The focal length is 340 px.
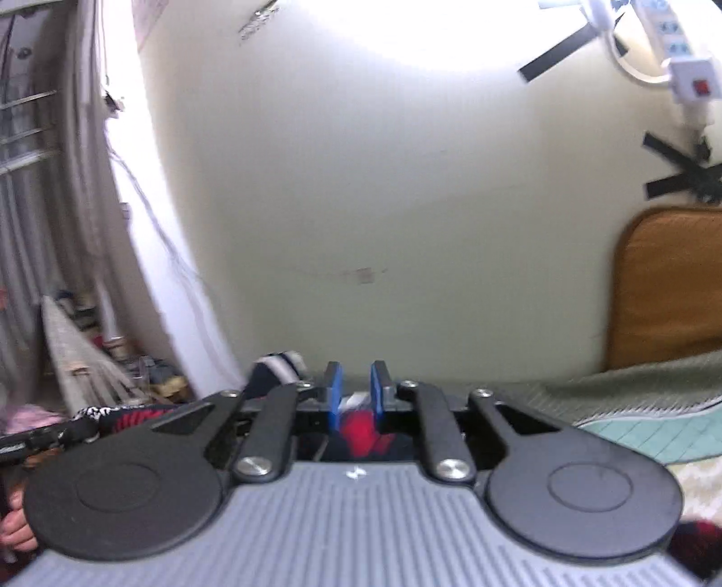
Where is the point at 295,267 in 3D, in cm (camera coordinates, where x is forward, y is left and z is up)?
(63.7, 13.7, 6.9)

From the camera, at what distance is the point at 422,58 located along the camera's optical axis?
0.34 metres

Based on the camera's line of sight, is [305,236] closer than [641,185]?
No

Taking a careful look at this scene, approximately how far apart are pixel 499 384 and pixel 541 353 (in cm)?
8.8

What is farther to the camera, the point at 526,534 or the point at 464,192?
the point at 464,192

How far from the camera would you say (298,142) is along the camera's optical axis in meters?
0.50

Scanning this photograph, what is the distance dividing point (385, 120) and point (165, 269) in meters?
0.67

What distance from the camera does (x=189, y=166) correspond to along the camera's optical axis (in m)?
0.71

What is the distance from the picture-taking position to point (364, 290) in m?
0.56

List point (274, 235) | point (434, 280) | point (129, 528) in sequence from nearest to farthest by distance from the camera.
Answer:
point (129, 528) < point (434, 280) < point (274, 235)

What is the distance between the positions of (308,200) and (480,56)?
36.1 cm

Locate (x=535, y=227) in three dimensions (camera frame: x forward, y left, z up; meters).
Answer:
(0.349, -0.199, 0.089)

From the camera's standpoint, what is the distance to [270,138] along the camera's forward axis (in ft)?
1.74

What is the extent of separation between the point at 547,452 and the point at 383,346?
522mm

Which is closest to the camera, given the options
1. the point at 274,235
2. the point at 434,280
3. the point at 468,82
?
the point at 468,82

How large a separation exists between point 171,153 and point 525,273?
829 mm

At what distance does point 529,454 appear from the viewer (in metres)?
0.06

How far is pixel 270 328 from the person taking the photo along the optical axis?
0.78 m

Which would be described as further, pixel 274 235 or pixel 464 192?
pixel 274 235

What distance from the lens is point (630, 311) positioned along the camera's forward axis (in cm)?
29.6

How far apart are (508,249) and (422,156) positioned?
0.534 feet

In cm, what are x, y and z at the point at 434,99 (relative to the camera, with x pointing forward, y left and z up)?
(35.6, -8.5, 25.5)

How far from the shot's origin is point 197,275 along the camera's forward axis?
2.653ft
